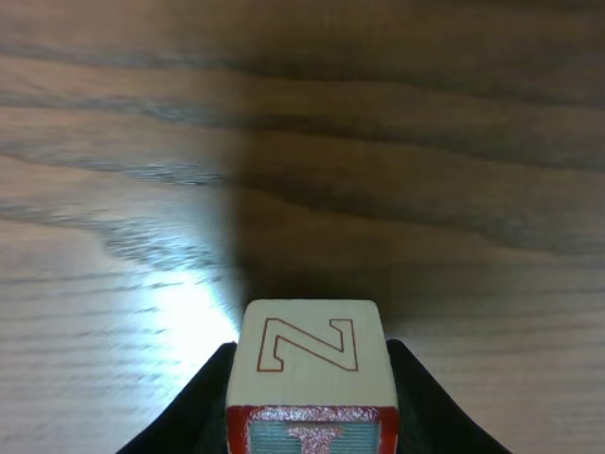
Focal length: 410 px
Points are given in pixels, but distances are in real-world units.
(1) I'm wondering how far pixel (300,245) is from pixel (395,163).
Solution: Approx. 29mm
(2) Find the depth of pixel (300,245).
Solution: Approx. 99mm
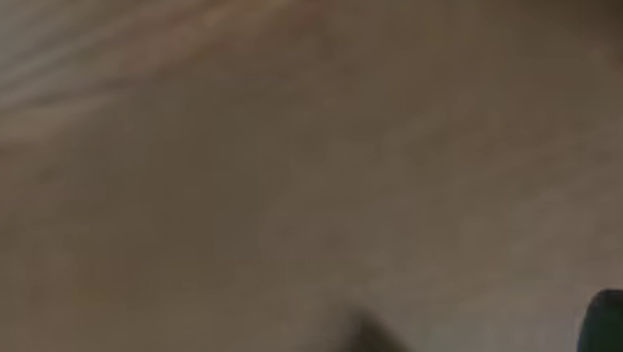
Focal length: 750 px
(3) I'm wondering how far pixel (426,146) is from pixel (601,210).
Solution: Approx. 51mm
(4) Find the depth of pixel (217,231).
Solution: Approx. 273mm
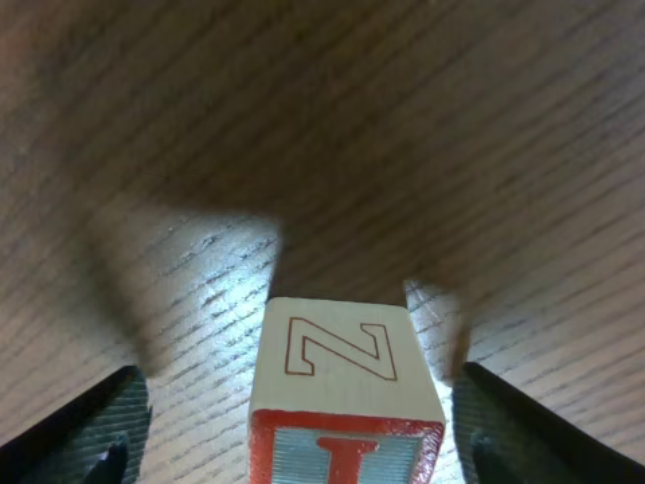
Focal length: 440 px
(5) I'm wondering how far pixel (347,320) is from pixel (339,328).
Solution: Approx. 3mm
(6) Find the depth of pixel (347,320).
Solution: Approx. 85mm
